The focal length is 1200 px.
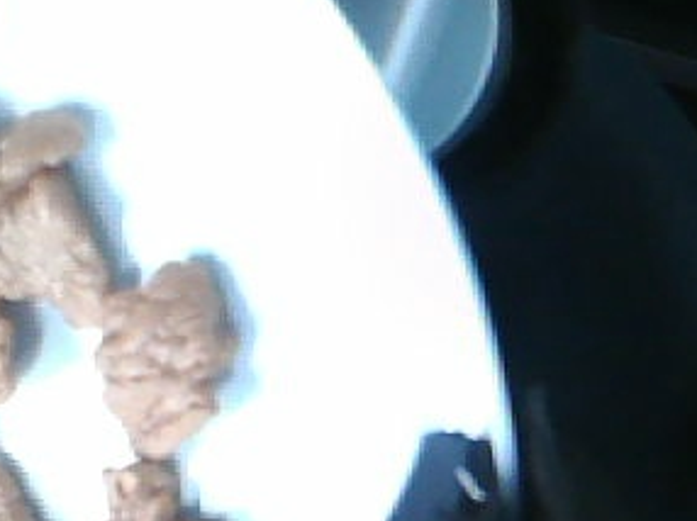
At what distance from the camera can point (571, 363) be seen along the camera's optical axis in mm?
167

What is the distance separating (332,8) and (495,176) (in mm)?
63

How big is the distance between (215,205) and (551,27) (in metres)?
0.060

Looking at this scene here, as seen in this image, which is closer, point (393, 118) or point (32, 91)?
point (393, 118)

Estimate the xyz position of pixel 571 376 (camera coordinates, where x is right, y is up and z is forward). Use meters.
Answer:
(0.031, -0.016, 0.167)

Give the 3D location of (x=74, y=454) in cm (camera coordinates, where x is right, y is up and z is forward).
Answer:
(-3.3, -2.4, 15.5)

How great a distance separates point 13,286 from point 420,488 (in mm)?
73

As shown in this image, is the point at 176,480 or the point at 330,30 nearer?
the point at 330,30

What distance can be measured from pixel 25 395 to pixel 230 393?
30 mm

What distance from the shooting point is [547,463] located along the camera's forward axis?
0.101 m

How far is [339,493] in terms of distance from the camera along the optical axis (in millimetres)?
135

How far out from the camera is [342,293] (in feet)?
0.424

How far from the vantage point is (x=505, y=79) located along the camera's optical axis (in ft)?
0.559

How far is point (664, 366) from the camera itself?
0.160 m

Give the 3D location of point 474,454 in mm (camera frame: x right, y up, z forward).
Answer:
(11, -17, 106)

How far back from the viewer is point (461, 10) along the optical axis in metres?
0.157

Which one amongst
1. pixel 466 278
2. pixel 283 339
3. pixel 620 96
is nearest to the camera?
pixel 466 278

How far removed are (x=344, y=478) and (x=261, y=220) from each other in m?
0.030

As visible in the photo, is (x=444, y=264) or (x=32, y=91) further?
(x=32, y=91)

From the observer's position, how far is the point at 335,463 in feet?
0.443

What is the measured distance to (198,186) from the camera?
5.51 inches

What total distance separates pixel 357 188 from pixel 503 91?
57mm

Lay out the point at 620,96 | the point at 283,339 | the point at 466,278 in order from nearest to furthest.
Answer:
the point at 466,278 < the point at 283,339 < the point at 620,96
